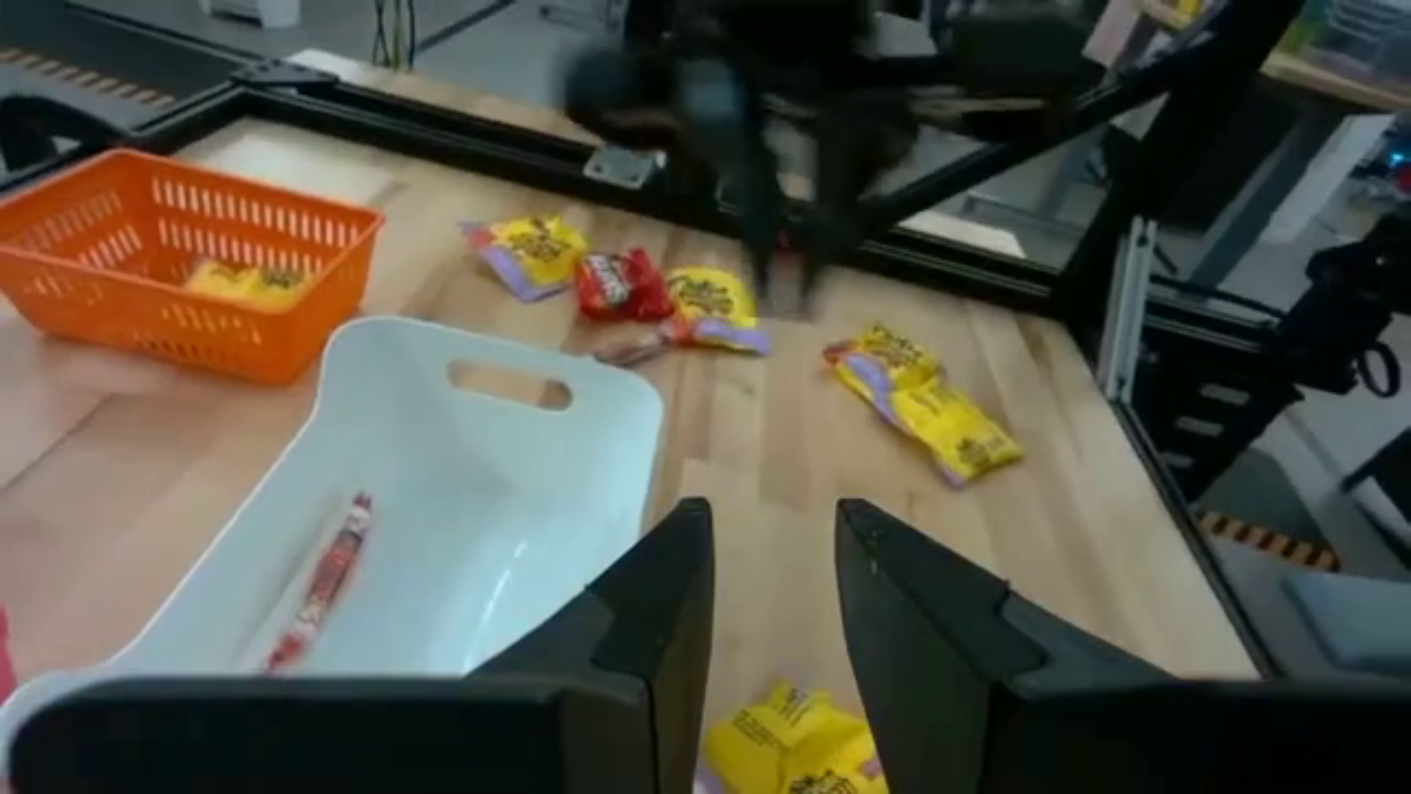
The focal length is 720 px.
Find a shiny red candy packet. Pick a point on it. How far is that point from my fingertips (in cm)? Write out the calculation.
Where the fingertips would meet: at (777, 528), depth ≈ 11.0 cm
Shiny red candy packet: at (620, 283), depth ≈ 47.9 cm
Ahead = object depth − fingertip depth = 47.9 − 11.0 = 36.9 cm
Right of the fingertips ≈ -7.1 cm
Down from the fingertips ≈ -10.0 cm
Straight-line distance = √(ahead² + right² + down²) = √(36.9² + (-7.1)² + (-10.0)²) = 38.9 cm
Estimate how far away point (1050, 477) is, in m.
0.462
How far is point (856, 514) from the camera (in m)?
0.098
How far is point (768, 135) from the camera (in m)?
0.269
